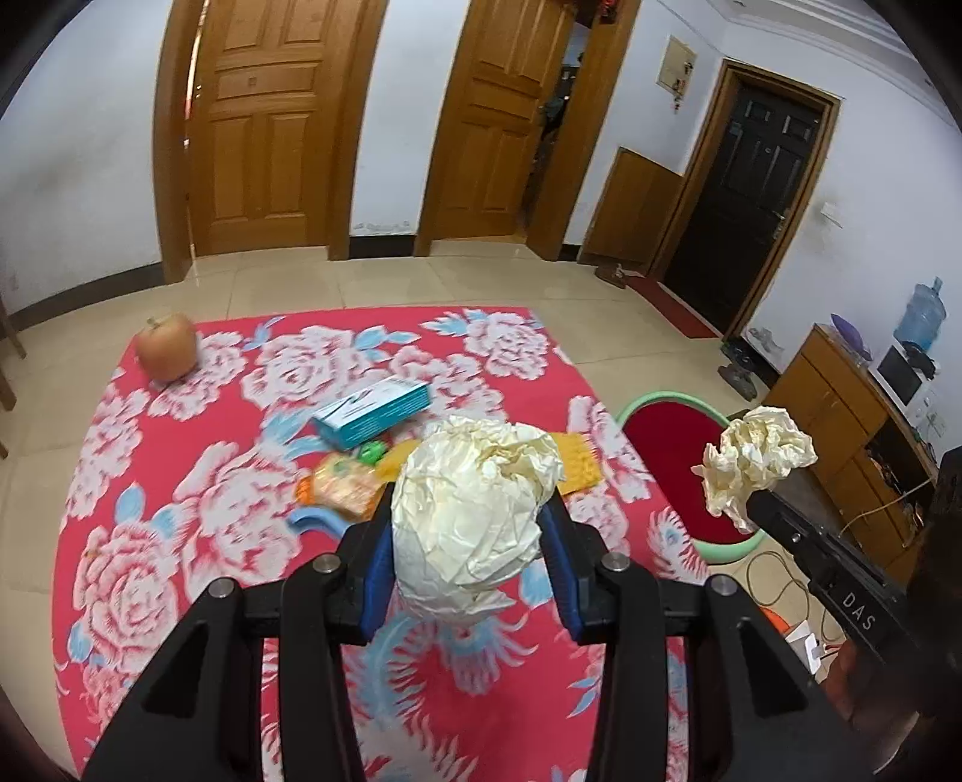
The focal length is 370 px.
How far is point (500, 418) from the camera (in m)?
0.347
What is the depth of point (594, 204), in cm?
209.0
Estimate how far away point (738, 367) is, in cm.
181.2
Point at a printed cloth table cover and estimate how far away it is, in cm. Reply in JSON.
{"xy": [181, 512], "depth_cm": 20.1}
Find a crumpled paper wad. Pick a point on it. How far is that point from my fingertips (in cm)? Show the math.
Where the fingertips would meet: pixel (475, 494), depth ~ 13.1 cm
Crumpled paper wad: pixel (475, 512), depth ~ 9.2 cm
Ahead = object depth - fingertip depth = 9.2 - 13.1 = -3.9 cm
Right of the fingertips ~ 0.0 cm
Down from the fingertips ~ -0.6 cm
Total distance = sqrt(ahead**2 + right**2 + down**2) = sqrt((-3.9)**2 + 0.0**2 + (-0.6)**2) = 3.9 cm
